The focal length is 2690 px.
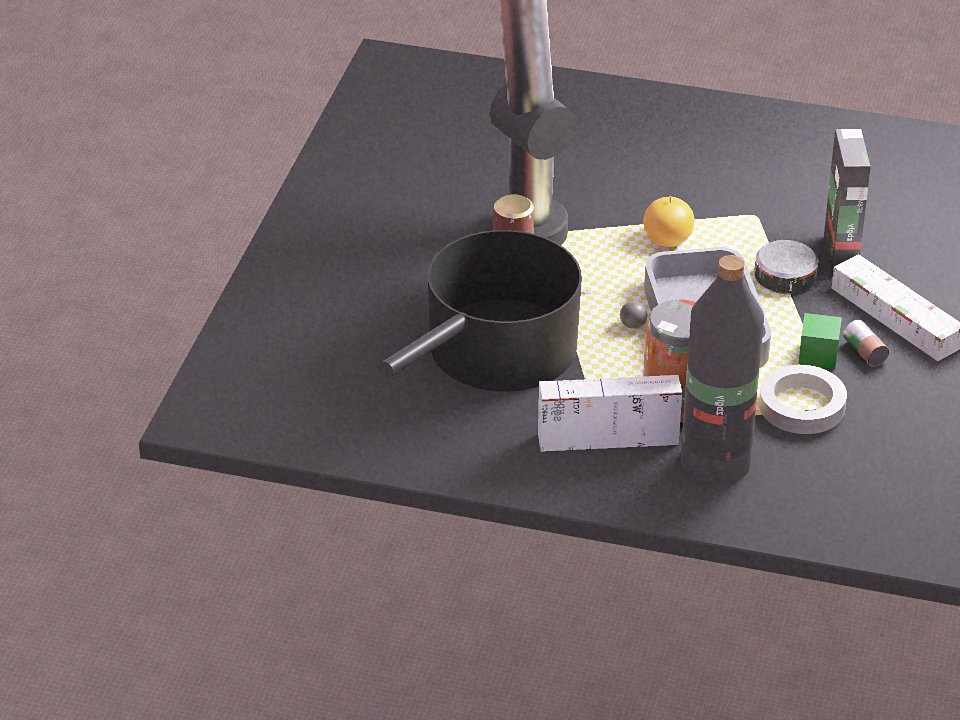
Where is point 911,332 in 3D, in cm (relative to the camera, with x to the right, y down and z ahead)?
(57.0, -3.6, 355.1)

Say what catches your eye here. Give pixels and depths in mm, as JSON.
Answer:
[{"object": "battery", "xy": [866, 343], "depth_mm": 3512}, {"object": "box", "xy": [897, 307], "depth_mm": 3560}]

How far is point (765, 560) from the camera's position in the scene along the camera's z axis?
3.246 metres

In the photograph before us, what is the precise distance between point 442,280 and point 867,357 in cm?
56.6

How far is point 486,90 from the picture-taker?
4.031 meters

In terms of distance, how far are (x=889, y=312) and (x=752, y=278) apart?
0.668 feet

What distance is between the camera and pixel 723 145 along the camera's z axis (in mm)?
3921

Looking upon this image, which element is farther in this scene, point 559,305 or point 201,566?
point 201,566

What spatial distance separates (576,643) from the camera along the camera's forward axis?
4303mm

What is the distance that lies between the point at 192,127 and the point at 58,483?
43.26 inches

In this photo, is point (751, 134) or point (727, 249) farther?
point (751, 134)

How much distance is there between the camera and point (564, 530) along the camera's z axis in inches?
129.95

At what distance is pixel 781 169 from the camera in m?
3.874

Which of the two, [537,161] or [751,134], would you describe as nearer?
[537,161]

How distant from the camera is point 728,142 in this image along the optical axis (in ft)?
12.883

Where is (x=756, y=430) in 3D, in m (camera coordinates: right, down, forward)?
(0.352, 0.090, 3.420)

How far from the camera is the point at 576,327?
3498mm

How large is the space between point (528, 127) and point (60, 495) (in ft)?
4.516
